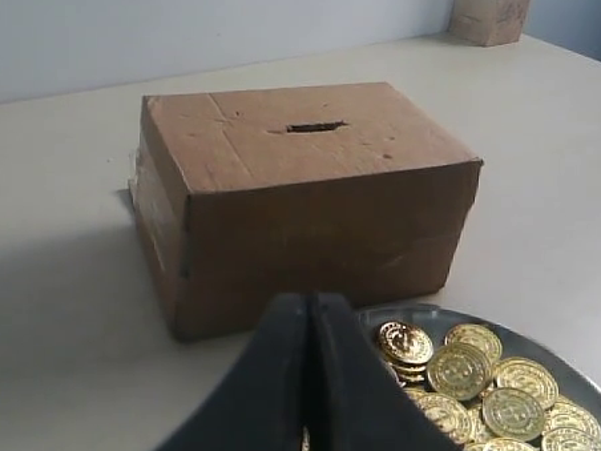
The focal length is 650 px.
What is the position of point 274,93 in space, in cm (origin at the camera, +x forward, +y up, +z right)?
(47.1, 9.6, -1.9)

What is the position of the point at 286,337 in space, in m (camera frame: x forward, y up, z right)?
(0.099, -0.016, -0.002)

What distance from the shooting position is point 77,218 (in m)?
0.50

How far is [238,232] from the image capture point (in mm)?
367

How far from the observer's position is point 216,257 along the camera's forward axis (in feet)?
1.21

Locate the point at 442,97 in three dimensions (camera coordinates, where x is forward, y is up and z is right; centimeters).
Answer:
(77.3, 15.3, 17.0)

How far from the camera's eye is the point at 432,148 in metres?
0.41

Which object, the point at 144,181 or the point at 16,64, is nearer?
the point at 144,181

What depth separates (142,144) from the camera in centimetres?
44.7

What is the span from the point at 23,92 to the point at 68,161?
0.14 m

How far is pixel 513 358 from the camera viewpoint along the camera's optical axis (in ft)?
1.32

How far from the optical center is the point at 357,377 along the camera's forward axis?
0.291 ft

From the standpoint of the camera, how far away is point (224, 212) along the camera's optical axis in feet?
1.17

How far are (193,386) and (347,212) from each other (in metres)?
0.13

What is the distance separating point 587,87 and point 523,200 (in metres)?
0.35

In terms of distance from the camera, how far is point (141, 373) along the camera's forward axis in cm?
38.5

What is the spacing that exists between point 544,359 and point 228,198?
0.21 meters

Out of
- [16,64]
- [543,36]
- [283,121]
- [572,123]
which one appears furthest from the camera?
[543,36]

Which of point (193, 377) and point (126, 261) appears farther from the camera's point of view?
point (126, 261)

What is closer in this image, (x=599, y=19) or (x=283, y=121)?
(x=283, y=121)

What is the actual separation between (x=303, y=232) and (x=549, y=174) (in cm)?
34.6

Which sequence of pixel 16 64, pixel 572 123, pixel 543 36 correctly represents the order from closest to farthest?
pixel 16 64, pixel 572 123, pixel 543 36

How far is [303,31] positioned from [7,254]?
1.642 feet
